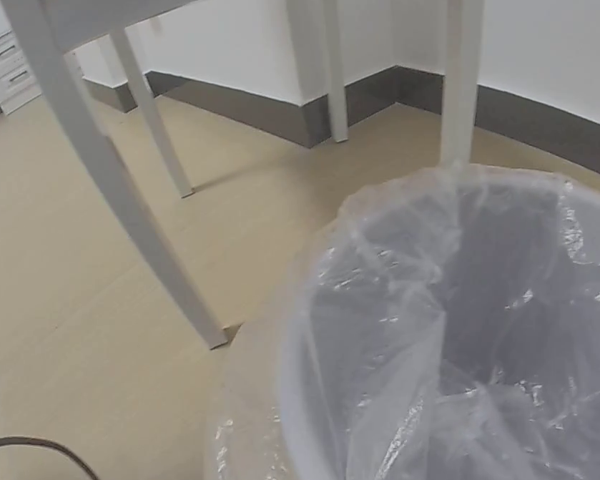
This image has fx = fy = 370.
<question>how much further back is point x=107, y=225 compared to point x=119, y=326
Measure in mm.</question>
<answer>209 mm</answer>
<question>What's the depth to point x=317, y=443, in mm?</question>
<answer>116 mm</answer>
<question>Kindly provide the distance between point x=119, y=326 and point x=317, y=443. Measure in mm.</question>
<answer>480 mm</answer>
